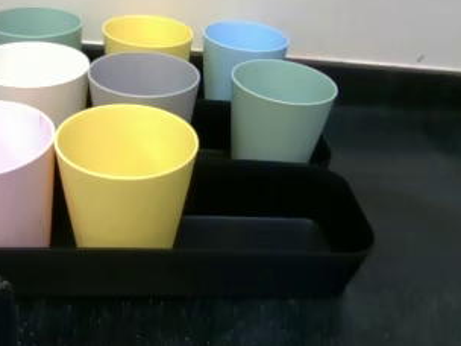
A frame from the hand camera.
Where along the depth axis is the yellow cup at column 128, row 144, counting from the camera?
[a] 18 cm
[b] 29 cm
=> [b] 29 cm
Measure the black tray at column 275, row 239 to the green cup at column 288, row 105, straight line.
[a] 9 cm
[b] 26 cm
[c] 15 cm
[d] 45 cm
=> [a] 9 cm
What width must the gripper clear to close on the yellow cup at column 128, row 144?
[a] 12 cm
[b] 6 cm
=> [b] 6 cm
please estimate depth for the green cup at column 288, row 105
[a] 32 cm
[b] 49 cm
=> [a] 32 cm
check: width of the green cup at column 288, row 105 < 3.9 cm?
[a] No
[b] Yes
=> [a] No
